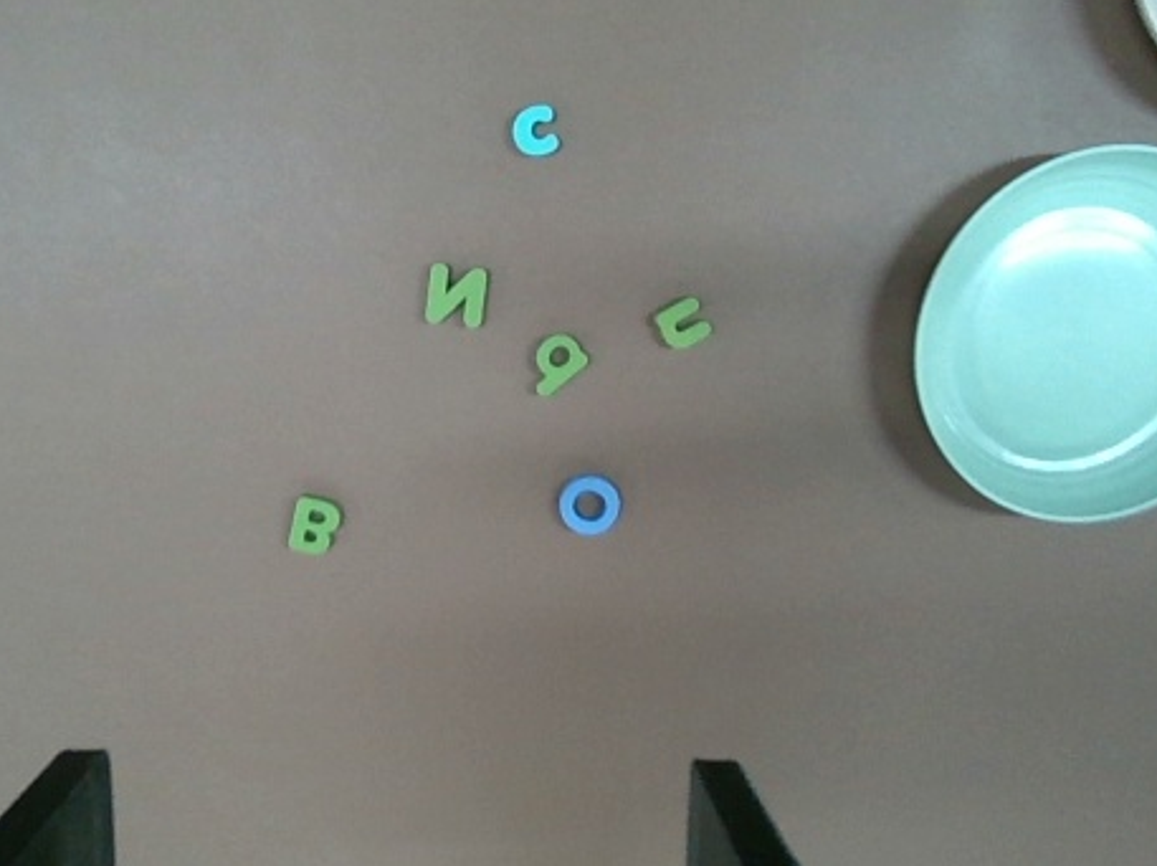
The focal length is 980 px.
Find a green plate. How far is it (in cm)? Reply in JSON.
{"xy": [1094, 305], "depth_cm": 52.8}
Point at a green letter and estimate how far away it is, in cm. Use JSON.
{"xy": [317, 515], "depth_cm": 54.7}
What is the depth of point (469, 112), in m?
0.507
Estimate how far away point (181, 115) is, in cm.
50.4
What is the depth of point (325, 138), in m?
0.508
